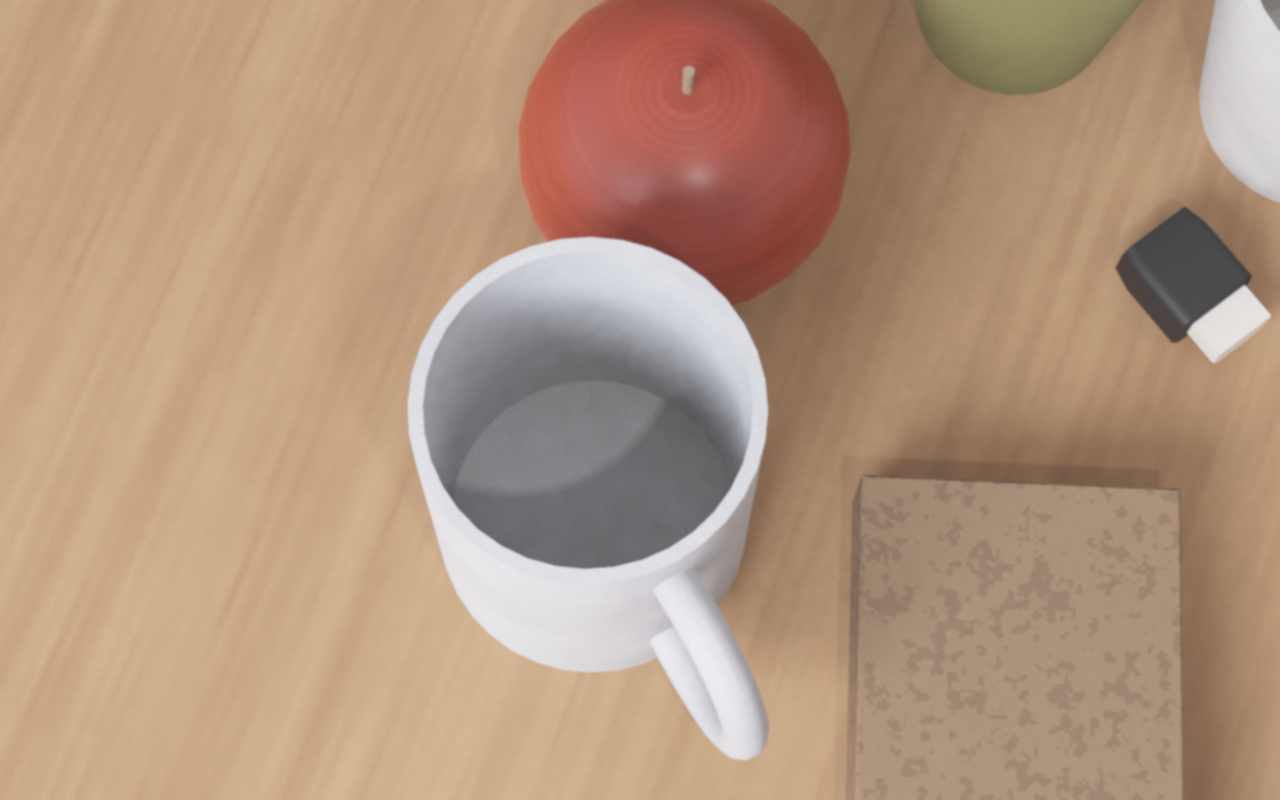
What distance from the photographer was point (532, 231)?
26.23 inches

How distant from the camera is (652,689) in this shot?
2.084 feet

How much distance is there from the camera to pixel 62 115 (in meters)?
0.67

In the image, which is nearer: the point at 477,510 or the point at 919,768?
the point at 919,768

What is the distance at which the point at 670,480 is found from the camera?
2.116ft

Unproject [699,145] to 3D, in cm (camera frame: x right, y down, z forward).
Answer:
(1.3, -5.6, 59.8)

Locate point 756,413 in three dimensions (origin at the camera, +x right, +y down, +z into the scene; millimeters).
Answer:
(24, 3, 551)

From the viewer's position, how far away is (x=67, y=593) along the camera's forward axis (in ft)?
2.10

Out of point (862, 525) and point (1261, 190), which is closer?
point (862, 525)

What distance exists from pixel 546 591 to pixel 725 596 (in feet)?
0.32

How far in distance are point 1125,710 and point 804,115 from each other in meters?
0.15

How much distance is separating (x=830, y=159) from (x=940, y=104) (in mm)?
72

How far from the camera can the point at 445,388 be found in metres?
0.58

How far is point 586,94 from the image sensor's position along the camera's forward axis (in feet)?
1.99

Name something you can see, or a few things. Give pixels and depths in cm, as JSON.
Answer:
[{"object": "mug", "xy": [598, 466], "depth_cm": 64.6}]

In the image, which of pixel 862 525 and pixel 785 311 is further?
pixel 785 311

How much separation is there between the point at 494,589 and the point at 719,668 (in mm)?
55

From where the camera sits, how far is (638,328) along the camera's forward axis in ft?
1.99
